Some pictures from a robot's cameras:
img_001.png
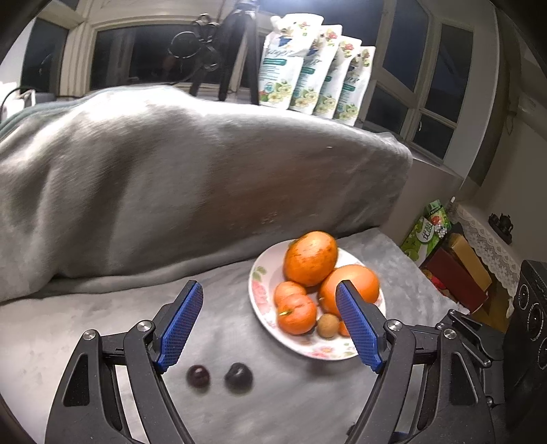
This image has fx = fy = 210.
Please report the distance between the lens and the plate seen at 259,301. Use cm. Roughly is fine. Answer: 21
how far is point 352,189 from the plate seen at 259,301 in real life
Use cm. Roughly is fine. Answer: 23
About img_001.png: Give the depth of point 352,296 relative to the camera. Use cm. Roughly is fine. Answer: 10
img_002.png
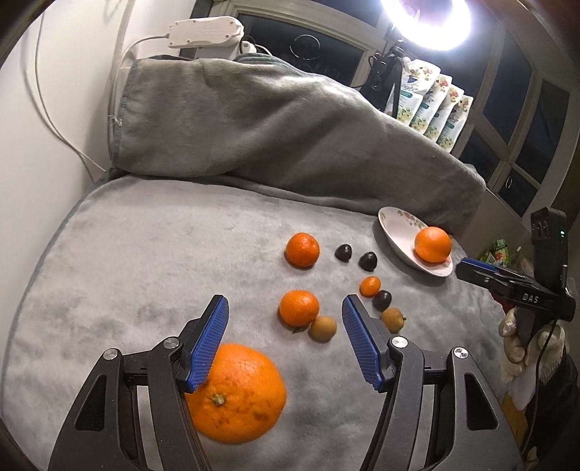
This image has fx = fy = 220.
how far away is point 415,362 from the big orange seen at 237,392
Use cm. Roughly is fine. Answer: 9
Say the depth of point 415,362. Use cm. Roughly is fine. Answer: 6
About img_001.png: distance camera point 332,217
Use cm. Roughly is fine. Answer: 33
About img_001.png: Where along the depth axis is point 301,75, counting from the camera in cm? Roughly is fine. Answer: 35
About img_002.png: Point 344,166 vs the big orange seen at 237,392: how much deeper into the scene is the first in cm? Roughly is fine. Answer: 25
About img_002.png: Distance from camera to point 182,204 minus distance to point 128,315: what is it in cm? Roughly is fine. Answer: 13
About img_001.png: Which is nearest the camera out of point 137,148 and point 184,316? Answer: point 184,316
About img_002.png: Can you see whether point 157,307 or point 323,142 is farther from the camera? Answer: point 323,142
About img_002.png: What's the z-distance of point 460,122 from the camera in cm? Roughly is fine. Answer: 44
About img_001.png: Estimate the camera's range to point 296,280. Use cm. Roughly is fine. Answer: 23
